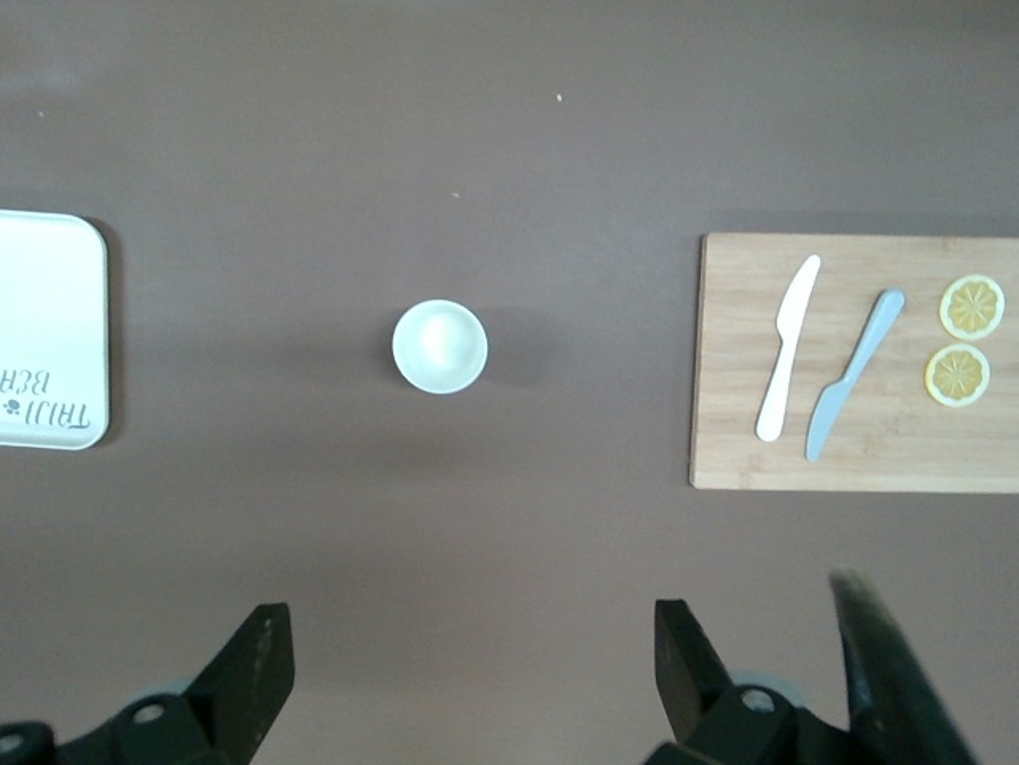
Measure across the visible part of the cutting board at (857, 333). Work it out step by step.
Real size ≈ 23.8 cm
Edges: (854, 489), (859, 236)
Size in pixels = √((859 - 854)² + (489 - 236)²) = 253 px
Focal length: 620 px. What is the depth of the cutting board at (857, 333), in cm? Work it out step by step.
Depth = focal length · real size / size in pixels = 620 · 23.8 / 253 = 58.3 cm
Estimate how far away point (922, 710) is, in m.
0.10
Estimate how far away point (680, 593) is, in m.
0.61
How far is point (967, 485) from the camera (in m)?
0.59
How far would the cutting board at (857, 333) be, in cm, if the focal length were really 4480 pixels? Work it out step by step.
Depth = focal length · real size / size in pixels = 4480 · 23.8 / 253 = 421.4 cm
